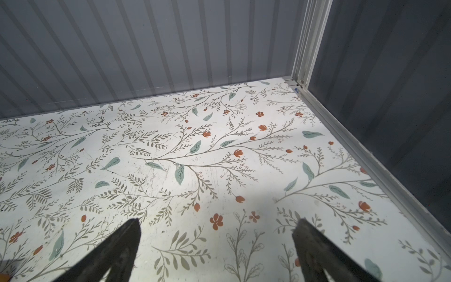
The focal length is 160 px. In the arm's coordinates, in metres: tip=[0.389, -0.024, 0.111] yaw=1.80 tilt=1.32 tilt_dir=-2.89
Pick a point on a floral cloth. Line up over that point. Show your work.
Floral cloth: at (218, 171)
Spot straight below the gripper: (223, 269)
Offset right in the image ≈ -0.004 m
Offset up in the image ≈ 0.112 m
Image right, in the arm's axes = (cos(yaw), sin(yaw)) = (cos(1.80), sin(1.80)) = (-0.227, 0.974)
Image up, in the arm's axes = (-sin(yaw), cos(yaw)) = (-0.974, -0.227)
Move = offset right × image right + offset up × image up = -0.004 × (-0.227, 0.974) + 0.112 × (-0.974, -0.227) = (-0.108, -0.029) m
New position = tip + move = (0.389, -0.024) + (-0.108, -0.029) = (0.281, -0.053) m
Distance to move = √((-0.108)² + (-0.029)²) = 0.112 m
Lined up already (within 0.02 m)? 0.112 ≥ 0.02, so no
